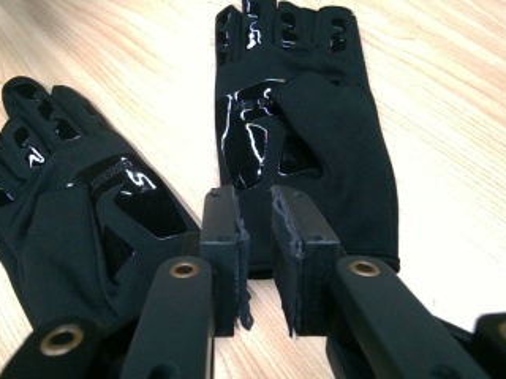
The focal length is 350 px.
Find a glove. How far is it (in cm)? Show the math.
Location: (59, 193)
Endpoints: (1, 262), (130, 145)
Apparent size = √((130 - 1)² + (262 - 145)²) = 174 px
True size ≈ 9.7 cm
Distance from the camera = focal length × true size / apparent size = 350 × 9.7 / 174 = 19.5 cm
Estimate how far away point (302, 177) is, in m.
0.190
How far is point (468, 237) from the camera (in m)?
0.181
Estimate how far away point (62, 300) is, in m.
0.174
